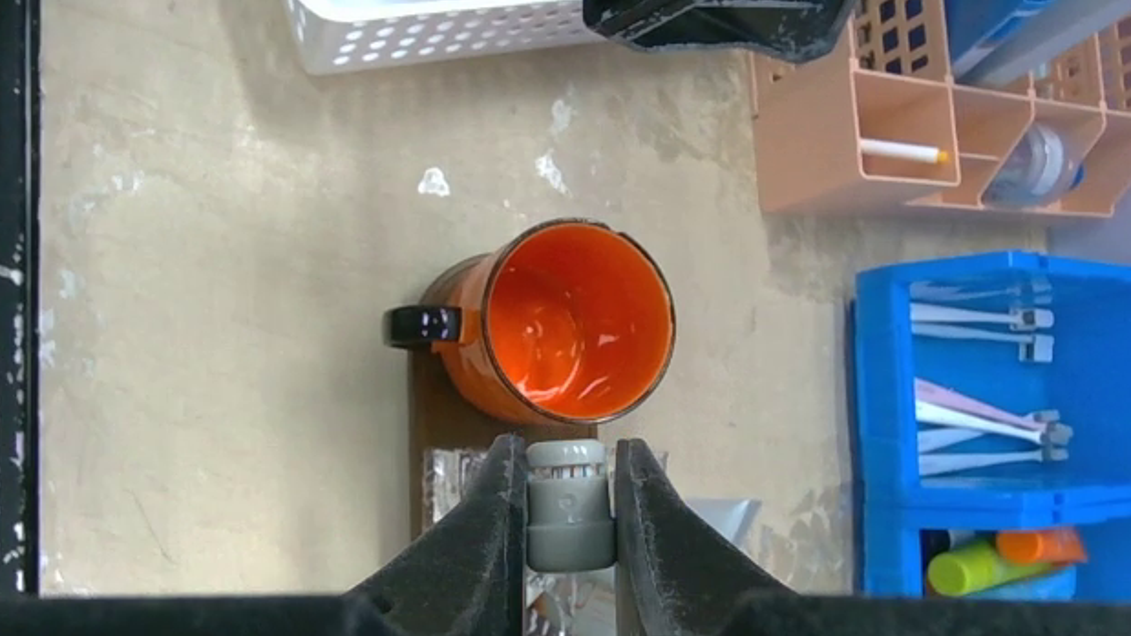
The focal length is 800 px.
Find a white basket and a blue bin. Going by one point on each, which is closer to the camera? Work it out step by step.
White basket: at (388, 10), depth ≈ 33.7 cm
Blue bin: at (1119, 381), depth ≈ 58.4 cm
Comparison: 33.7 < 58.4
Closer: white basket
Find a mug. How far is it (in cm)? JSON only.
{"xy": [549, 320], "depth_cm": 41.2}
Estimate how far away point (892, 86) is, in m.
0.471
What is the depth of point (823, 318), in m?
0.542
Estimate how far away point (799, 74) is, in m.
0.483
